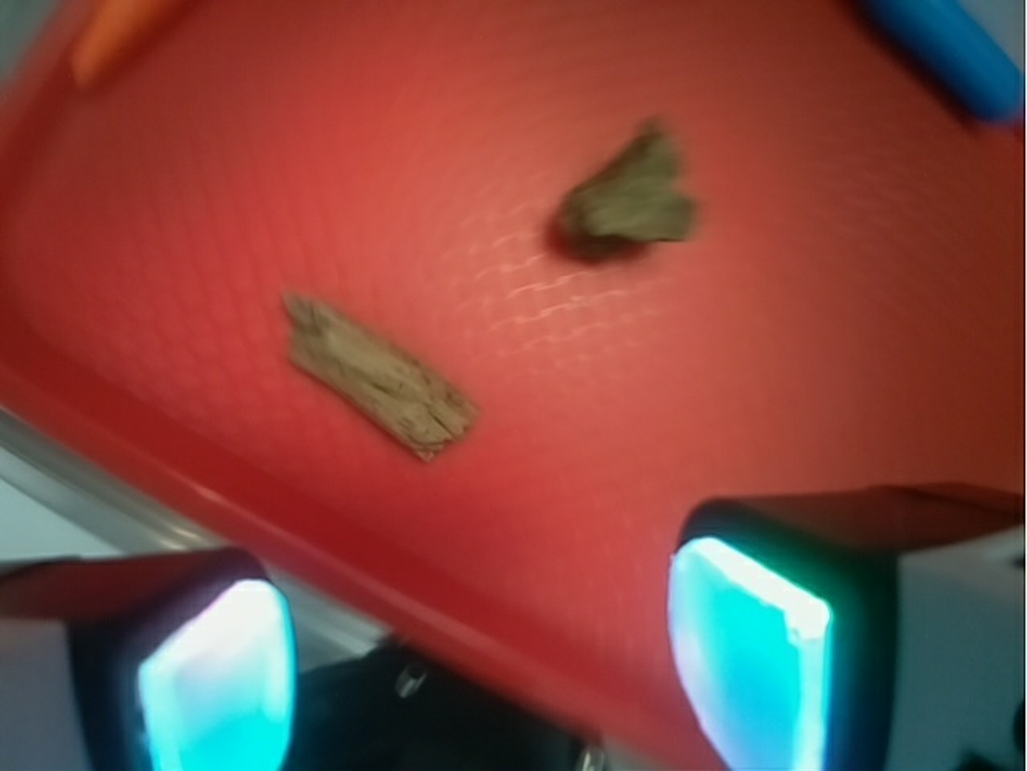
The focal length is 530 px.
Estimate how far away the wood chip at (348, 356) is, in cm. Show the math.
Real span ~ 7.4 cm
Opposite edges: (287, 311), (459, 438)
Span in pixels = sqrt((459 - 287)**2 + (438 - 311)**2) = 214 px
Depth = focal length * real span / span in pixels = 530 * 7.4 / 214 = 18.3 cm
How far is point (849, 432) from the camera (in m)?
0.204
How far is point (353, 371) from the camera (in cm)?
18.1
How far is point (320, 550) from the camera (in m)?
0.171
